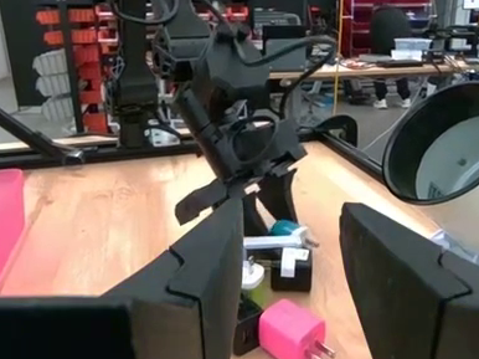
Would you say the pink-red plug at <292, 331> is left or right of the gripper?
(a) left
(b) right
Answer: (b) right
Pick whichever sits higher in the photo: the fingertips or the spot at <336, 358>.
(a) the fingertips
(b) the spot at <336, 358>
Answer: (a) the fingertips
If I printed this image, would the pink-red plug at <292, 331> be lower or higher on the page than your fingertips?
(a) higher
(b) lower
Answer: (b) lower
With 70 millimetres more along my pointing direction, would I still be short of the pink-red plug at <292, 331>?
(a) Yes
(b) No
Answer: (a) Yes
